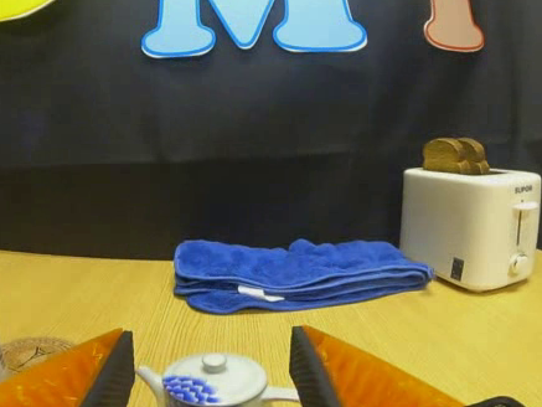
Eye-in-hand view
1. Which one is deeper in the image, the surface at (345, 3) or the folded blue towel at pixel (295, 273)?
The surface at (345, 3).
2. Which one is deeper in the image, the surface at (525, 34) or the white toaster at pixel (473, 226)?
The surface at (525, 34).
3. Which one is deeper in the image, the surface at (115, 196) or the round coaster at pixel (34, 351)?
The surface at (115, 196).
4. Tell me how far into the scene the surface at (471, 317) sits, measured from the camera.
39.2 cm.
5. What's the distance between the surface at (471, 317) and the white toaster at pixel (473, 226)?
12.8 cm.
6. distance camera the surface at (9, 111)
55.2 cm.
